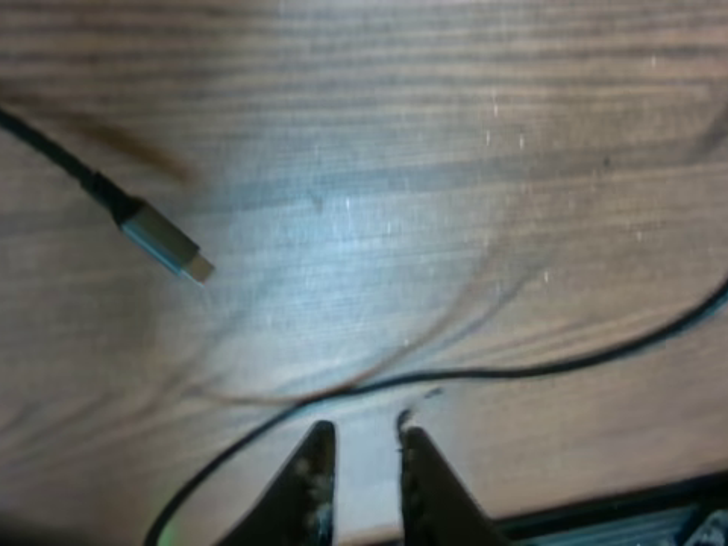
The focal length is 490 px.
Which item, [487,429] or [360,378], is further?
[487,429]

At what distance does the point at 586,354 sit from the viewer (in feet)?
0.839

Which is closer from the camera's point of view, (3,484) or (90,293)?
(90,293)

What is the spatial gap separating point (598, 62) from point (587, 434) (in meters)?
0.236

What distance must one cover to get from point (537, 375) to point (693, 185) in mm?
118

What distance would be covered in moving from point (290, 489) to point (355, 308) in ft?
0.471

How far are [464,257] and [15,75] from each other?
15.9 centimetres

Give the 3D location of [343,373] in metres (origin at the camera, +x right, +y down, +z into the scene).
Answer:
(-0.010, 0.048, 0.235)

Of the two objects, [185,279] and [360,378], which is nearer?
[185,279]

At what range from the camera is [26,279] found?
177 millimetres

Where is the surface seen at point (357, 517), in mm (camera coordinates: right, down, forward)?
(-5, 164, 328)

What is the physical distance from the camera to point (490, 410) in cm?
27.4

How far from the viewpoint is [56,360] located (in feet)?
0.662

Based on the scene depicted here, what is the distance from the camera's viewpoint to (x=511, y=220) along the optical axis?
0.635 feet

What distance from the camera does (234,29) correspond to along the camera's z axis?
137mm

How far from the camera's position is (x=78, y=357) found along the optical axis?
20.3 cm

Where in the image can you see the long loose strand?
(542, 366)

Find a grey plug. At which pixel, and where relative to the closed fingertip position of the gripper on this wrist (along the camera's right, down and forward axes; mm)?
(169,247), offset (-68, -42, 75)

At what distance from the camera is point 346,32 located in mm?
142
